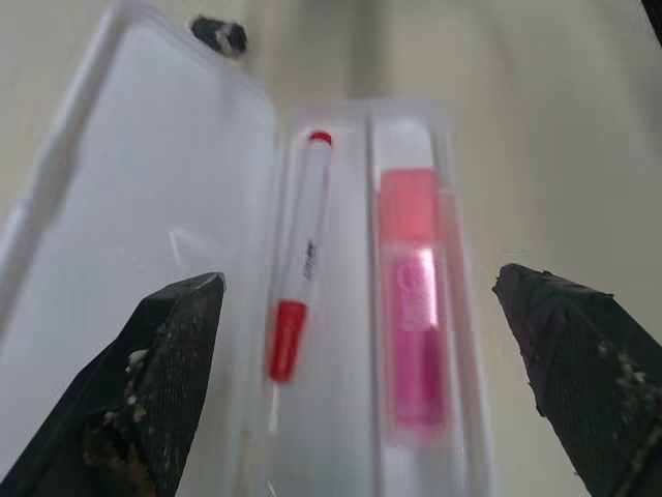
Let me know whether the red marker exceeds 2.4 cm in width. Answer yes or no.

No

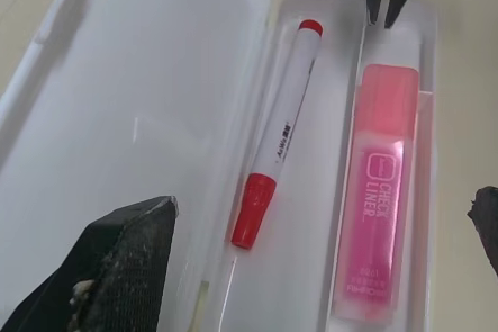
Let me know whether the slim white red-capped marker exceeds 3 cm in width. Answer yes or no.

No

